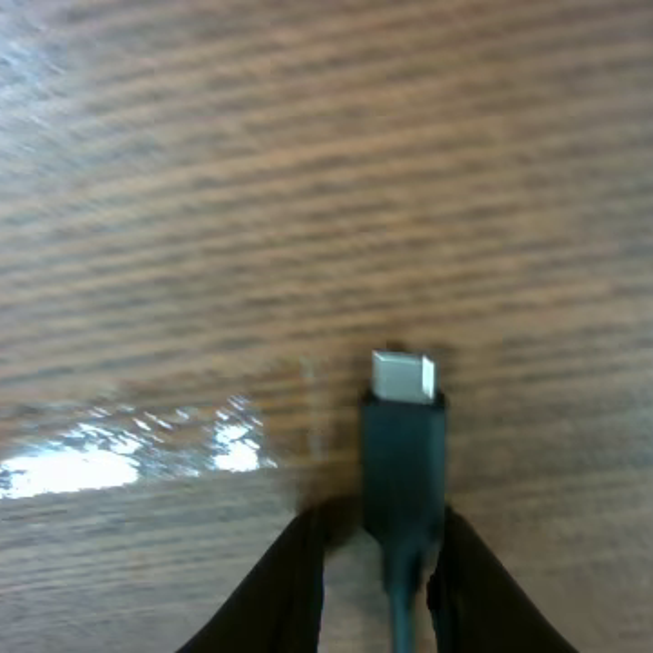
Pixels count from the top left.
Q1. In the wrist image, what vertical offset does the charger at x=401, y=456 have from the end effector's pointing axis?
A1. Up by 0.019 m

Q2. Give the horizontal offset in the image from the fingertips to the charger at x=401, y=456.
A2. Right by 0.003 m

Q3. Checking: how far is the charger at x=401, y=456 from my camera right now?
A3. About 0.085 m

